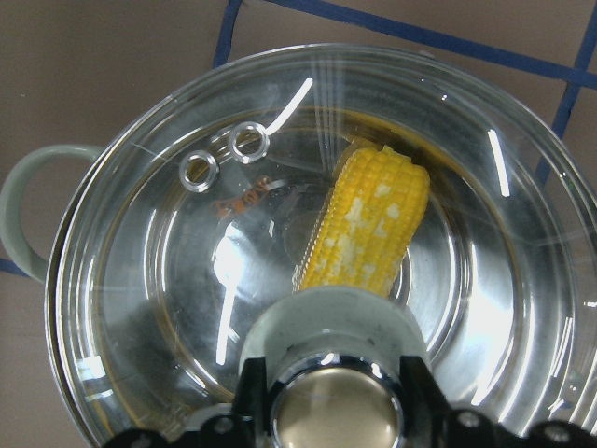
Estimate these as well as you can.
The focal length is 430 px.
1. When you look at this picture and think about how far things are from the camera, which would you say is nearer, point (339, 171) or the corn at (373, 224)?
That's the corn at (373, 224).
2. When you look at this picture and think about how far things are from the camera, which would you say is nearer, point (12, 225) or point (442, 210)?
That's point (12, 225).
3. When you look at this picture and think about how far things are from the camera, which would you say is nearer, point (173, 286) or point (0, 217)?
That's point (0, 217).
4. When you look at this picture and think about how far things are from the camera, which would you say is nearer, point (312, 104) or point (63, 109)?
That's point (312, 104).
5. How far are the corn at (373, 224) and point (339, 171) from each other in mm?
They're about 56 millimetres apart.
6. What distance separates point (173, 286) from point (442, 210) in mm?
About 169 millimetres apart.
